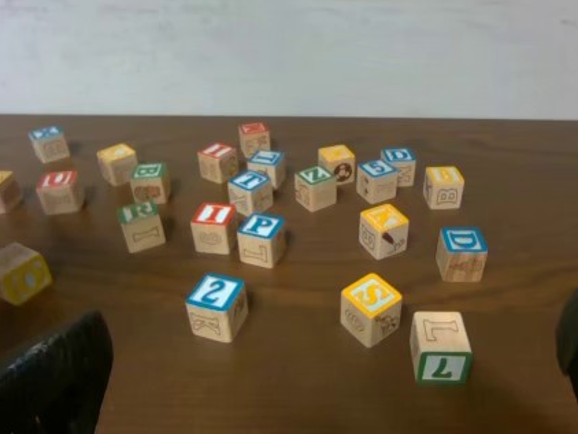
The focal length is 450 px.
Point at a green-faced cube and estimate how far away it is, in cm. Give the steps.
Position in the image: (441, 347)
Edge pixels: (441, 311), (441, 382)
Apparent span = 382 - 311 = 71 px
True span ~ 4.1 cm
Depth = focal length * true span / apparent span = 450 * 4.1 / 71 = 26.0 cm
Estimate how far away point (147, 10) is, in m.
0.55
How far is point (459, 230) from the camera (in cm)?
34.4
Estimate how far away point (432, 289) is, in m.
0.33
